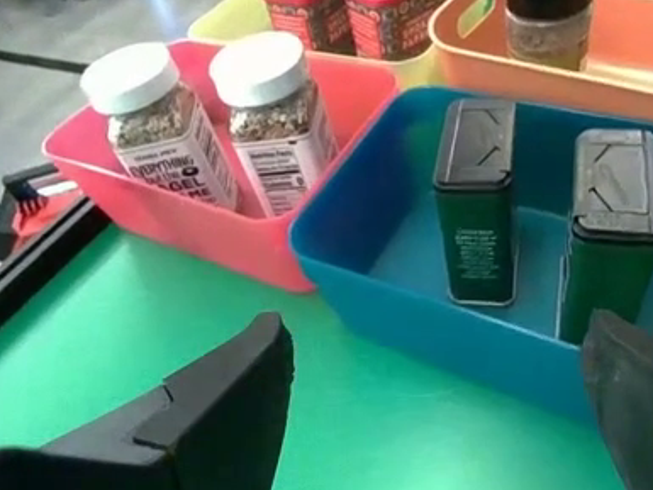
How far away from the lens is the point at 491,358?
215 mm

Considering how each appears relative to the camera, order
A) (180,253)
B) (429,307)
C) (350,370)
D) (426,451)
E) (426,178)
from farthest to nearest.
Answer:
(180,253) → (426,178) → (350,370) → (426,451) → (429,307)

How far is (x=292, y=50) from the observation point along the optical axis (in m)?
0.265

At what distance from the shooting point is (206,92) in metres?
0.405

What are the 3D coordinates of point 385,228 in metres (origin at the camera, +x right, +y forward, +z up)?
(0.034, 0.309, 0.010)

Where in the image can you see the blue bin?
(550, 343)

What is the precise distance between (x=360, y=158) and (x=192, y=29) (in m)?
0.202

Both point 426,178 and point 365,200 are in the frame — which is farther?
point 426,178

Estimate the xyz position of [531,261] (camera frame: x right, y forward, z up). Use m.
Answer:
(0.108, 0.280, -0.009)

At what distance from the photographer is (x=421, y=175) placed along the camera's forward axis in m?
0.317

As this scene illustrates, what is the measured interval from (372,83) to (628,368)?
0.265 metres

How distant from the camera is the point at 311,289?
0.305 metres

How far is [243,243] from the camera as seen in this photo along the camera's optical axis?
284 millimetres

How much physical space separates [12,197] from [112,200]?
106.3 cm

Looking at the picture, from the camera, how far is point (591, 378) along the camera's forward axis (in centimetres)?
9.6

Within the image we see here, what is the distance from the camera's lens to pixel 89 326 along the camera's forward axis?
1.095 ft

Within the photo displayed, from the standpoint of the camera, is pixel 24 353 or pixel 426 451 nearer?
pixel 426 451

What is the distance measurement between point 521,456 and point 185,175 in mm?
223
